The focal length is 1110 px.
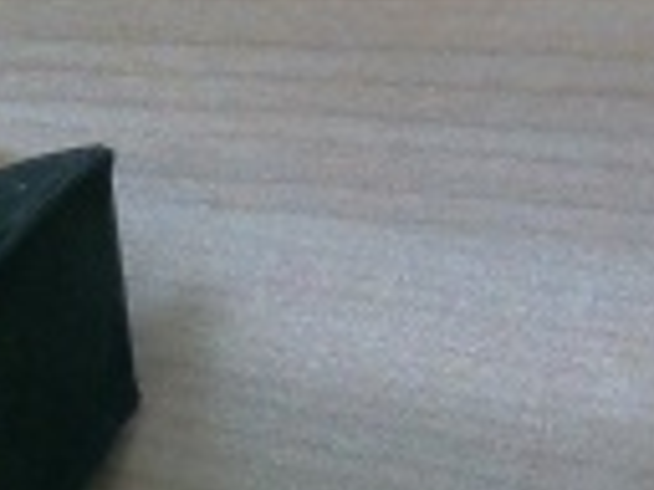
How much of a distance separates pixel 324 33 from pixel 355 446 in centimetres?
5.6

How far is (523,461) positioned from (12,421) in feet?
0.199

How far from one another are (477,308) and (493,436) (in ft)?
0.050

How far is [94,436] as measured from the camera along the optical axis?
10.0 centimetres

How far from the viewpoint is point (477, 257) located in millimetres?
135

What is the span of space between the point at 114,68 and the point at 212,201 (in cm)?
2.5

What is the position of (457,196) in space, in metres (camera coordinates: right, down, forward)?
(0.017, -0.006, 0.139)

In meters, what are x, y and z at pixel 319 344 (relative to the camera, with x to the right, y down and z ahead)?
(0.000, 0.011, 0.135)

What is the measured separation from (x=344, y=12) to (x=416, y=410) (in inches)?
2.19

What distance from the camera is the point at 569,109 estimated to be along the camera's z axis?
0.140 meters

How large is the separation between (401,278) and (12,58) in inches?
2.47

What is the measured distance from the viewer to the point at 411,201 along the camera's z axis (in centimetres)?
13.9

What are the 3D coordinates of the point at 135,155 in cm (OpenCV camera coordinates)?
(-2.4, -1.2, 14.9)

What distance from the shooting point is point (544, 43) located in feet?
0.473

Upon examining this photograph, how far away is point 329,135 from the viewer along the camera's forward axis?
14.5 centimetres

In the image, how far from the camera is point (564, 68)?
0.142 metres

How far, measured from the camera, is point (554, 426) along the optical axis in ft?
0.415

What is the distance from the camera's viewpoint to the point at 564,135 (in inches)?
5.47
